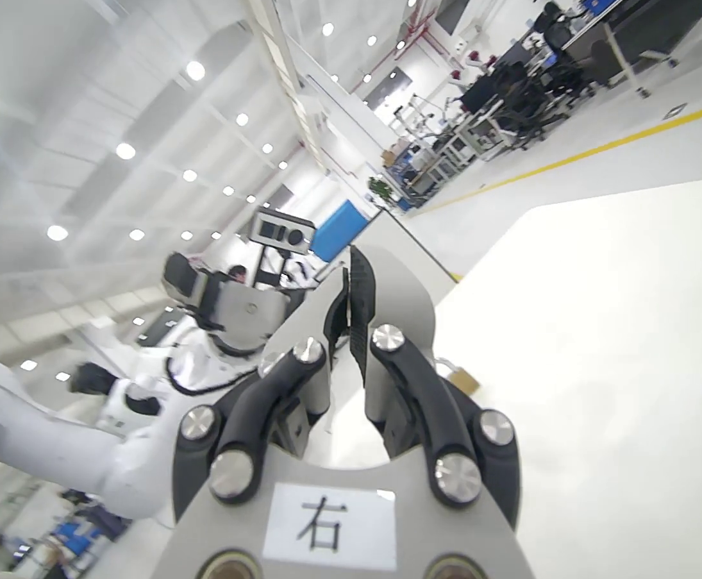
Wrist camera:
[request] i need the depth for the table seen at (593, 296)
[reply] about 0.35 m
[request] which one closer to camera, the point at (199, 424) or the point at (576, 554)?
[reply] the point at (199, 424)
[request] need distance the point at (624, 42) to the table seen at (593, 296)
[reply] about 3.49 m
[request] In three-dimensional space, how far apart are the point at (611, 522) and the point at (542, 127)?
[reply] about 5.07 m
